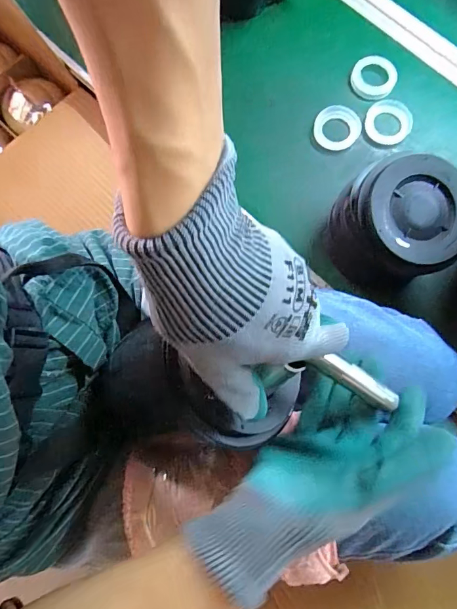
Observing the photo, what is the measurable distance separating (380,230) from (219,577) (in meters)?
0.322

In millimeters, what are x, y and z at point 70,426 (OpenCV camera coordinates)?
(-140, 109, 376)

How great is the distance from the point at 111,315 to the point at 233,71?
0.410 meters

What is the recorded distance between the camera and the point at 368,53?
577 millimetres

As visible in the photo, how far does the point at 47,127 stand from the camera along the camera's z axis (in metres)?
0.623

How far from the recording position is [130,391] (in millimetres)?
402

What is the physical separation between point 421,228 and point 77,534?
434mm

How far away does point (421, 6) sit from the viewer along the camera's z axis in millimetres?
682

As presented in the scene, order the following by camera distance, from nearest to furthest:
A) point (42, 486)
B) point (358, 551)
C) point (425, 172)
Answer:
point (358, 551) < point (42, 486) < point (425, 172)

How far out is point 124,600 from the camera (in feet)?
0.828

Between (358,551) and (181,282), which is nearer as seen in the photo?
(181,282)

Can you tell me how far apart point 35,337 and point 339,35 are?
1.839 ft

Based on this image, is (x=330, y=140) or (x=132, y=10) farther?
(x=330, y=140)

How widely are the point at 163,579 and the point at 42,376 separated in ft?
0.633

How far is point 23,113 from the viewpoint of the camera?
65.5 centimetres

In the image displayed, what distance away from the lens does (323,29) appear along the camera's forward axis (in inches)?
23.05

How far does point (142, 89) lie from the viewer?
0.430 feet

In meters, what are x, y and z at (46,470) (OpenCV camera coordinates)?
(-0.154, 0.141, 0.358)

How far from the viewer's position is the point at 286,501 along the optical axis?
0.827 feet

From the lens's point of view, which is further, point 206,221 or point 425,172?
point 425,172

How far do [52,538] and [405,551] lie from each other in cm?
30.2

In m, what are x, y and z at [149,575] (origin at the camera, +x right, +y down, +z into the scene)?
(-0.048, 0.168, 0.258)

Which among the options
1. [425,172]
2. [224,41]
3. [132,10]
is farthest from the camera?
[224,41]
